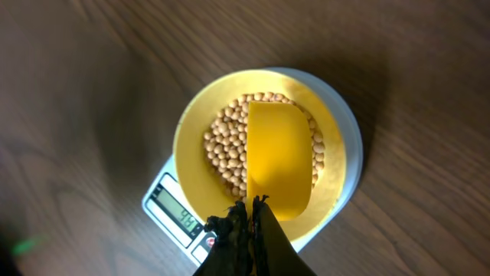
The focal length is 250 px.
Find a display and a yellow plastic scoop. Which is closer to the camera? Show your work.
Display: pixel (179, 213), depth: about 25.9 cm
Yellow plastic scoop: pixel (279, 167), depth: about 11.4 cm
Depths: 11.4 < 25.9
Answer: yellow plastic scoop
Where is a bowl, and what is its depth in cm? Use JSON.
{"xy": [203, 188], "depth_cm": 19.4}
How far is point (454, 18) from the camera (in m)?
0.198
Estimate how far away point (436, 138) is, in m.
0.206
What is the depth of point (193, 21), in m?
0.261
